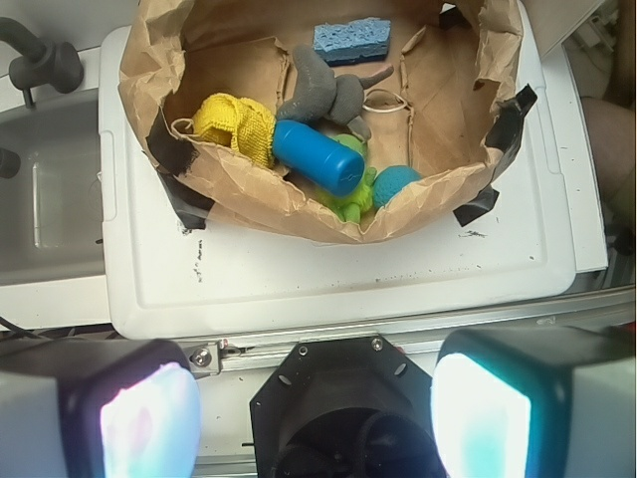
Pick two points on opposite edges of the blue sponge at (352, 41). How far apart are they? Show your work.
Real size ≈ 3.3 cm
Edges: (350, 22), (356, 64)
Apparent size = √((356 − 350)² + (64 − 22)²) = 42 px
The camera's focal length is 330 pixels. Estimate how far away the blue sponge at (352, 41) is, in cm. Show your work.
Distance = focal length × real size ÷ apparent size = 330 × 3.3 ÷ 42 = 25.9 cm
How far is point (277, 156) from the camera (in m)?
0.246
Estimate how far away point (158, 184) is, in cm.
28.6
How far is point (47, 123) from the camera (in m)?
0.321
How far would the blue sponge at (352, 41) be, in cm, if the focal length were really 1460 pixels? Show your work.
Distance = focal length × real size ÷ apparent size = 1460 × 3.3 ÷ 42 = 114.7 cm
